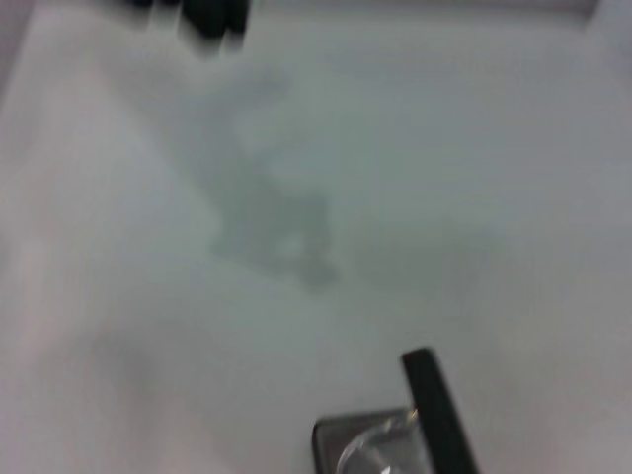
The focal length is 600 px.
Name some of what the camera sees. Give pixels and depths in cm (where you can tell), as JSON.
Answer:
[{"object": "case", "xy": [341, 442], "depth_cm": 33.3}, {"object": "glasses", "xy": [380, 448]}, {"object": "raised lid", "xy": [438, 415], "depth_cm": 26.2}]

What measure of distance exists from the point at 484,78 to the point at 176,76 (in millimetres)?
302

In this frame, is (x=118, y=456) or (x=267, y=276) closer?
(x=118, y=456)

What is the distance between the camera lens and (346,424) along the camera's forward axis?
340 millimetres

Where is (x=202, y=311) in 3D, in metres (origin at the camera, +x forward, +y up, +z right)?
(0.394, -0.048, -0.079)

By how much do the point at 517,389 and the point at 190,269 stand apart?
23.0 cm

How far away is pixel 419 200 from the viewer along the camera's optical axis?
1.576ft

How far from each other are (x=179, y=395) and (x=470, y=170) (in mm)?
303

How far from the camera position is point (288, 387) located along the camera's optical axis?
1.189ft

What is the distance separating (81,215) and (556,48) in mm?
515

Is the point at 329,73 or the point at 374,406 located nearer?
the point at 374,406

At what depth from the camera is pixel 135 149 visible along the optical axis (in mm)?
490

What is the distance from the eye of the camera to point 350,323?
1.303ft

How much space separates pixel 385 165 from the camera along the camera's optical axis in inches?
19.93

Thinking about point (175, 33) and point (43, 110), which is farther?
point (175, 33)

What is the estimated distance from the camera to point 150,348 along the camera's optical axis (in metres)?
0.37

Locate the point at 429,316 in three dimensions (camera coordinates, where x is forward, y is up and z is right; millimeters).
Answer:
(406, -52, 72)

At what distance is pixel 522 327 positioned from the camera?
408mm
